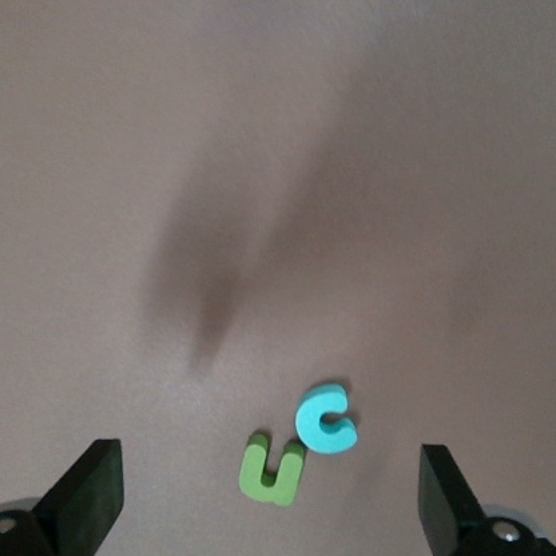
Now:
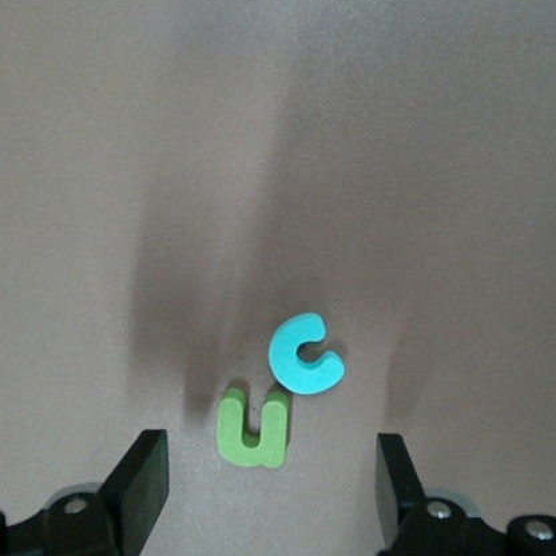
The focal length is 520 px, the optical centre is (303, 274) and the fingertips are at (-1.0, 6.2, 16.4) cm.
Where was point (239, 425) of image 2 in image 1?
[261, 467]
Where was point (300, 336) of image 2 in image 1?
[324, 405]
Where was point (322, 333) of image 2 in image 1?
[345, 405]
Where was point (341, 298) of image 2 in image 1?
[364, 375]
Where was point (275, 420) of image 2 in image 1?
[291, 469]
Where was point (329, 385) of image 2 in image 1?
[342, 448]
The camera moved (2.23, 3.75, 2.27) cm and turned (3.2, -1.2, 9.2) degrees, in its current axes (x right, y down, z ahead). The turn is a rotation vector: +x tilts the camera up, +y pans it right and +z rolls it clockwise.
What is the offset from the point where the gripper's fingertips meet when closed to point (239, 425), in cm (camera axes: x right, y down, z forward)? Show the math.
In image 1: (261, 467)
Lens distortion: small
Corrected for the turn = (261, 467) rotated by (-3.2, 1.2, -9.2) degrees = (305, 504)
Disparity in y = 504 - 425 = 79 px
Pixels from centre = 504 - 274 = 230 px
Depth = (focal length * move down - pixels from centre * move ahead) / disparity = (520 * 3.75 - 230 * 2.27) / 79 = (1950 - 522.1) / 79 = 1427.9 / 79 = 18.1 cm
Right of the camera = (x - centre x) * depth / focal length = (239 - 303) * 18.1 / 520 = -2.2 cm
Down from the camera = (y - centre y) * depth / focal length = (425 - 274) * 18.1 / 520 = 5.3 cm
From the fingertips = (right, down, depth) - fingertips = (-2.2, 5.3, 18.1) - (-1.0, 6.2, 16.4) = (-1.2, -0.9, 1.7) cm
Between the fingers? no
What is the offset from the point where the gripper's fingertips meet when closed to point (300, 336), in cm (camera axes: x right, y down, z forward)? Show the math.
In image 1: (324, 405)
Lens distortion: small
Corrected for the turn = (324, 405) rotated by (-3.2, 1.2, -9.2) degrees = (359, 430)
Disparity in y = 430 - 336 = 94 px
Pixels from centre = 430 - 274 = 156 px
Depth = (focal length * move down - pixels from centre * move ahead) / disparity = (520 * 3.75 - 156 * 2.27) / 94 = (1950 - 354.12) / 94 = 1595.88 / 94 = 17.0 cm
Right of the camera = (x - centre x) * depth / focal length = (300 - 303) * 17.0 / 520 = -0.1 cm
Down from the camera = (y - centre y) * depth / focal length = (336 - 274) * 17.0 / 520 = 2.0 cm
From the fingertips = (right, down, depth) - fingertips = (-0.1, 2.0, 17.0) - (-1.0, 6.2, 16.4) = (0.9, -4.2, 0.6) cm
Between the fingers? no
